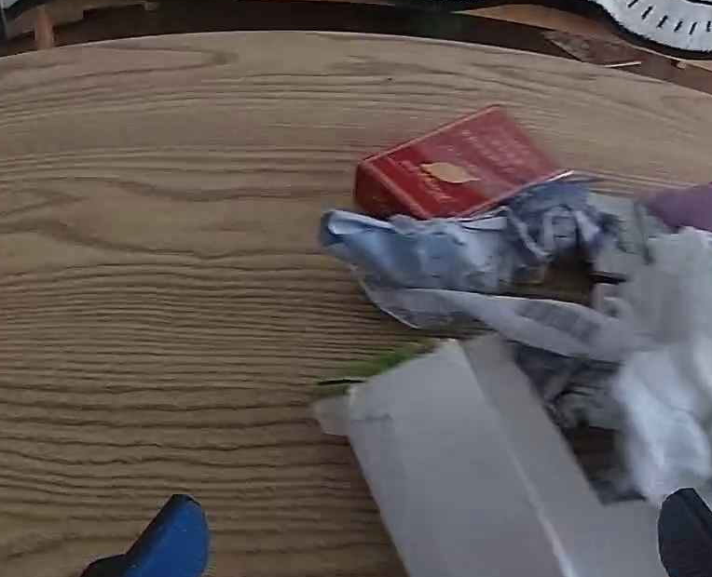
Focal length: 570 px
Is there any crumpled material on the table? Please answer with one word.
Yes

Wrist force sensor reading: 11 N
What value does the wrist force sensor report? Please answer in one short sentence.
The wrist force sensor reports 11 N.

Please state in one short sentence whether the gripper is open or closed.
The gripper is open.

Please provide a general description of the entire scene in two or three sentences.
A wooden table with a curved edge holds a cluttered pile of items, including a red box, a large white piece of packaging and crumpled blue and white material. Something green protrudes from beside the white packaging, and part of a purple object is visible at the right. The tips of the gripper appear at the bottom of the view, and much of the left side of the table is clear.

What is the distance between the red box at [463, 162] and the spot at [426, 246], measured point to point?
~2.8 in

